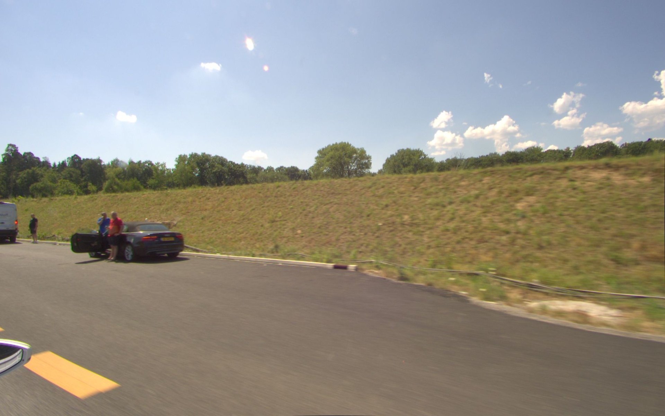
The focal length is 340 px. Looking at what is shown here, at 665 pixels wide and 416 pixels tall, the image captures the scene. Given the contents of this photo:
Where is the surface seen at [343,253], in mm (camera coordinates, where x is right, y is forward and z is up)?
(367, 11939, -1314)

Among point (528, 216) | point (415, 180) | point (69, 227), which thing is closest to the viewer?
point (528, 216)

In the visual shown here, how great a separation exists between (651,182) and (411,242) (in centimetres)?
679

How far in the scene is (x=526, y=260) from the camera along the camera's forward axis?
821 centimetres

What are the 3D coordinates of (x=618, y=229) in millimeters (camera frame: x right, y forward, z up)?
(7146, 8514, -371)

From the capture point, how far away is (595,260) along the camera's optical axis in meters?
7.83

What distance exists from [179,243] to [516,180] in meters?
12.4

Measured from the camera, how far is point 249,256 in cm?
1287

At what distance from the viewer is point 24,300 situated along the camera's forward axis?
6374 millimetres

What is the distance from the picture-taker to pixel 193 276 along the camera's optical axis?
914 centimetres

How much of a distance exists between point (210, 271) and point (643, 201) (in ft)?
39.4

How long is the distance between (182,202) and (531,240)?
20.0m

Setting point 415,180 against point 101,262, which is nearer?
point 101,262

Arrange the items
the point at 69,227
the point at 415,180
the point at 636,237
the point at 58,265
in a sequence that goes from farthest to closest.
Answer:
1. the point at 69,227
2. the point at 415,180
3. the point at 58,265
4. the point at 636,237

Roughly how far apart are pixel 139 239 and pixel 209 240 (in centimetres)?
426

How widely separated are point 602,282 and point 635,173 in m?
4.98

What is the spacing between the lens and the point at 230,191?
20901mm

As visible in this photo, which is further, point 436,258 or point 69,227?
point 69,227

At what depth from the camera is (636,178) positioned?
9914 millimetres

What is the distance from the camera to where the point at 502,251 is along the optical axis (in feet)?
30.4

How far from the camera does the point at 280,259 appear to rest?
38.7 ft

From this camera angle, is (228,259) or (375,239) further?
(228,259)

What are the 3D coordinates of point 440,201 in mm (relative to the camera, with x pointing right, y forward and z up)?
(3890, 12297, 444)
